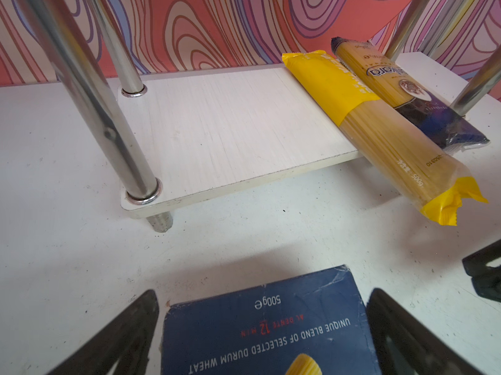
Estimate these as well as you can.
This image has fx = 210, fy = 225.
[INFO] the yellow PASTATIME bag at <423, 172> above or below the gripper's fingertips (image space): above
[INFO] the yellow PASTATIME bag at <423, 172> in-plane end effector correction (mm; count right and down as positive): (166, -1)
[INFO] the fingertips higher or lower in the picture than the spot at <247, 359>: higher
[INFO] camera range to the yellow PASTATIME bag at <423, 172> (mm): 211
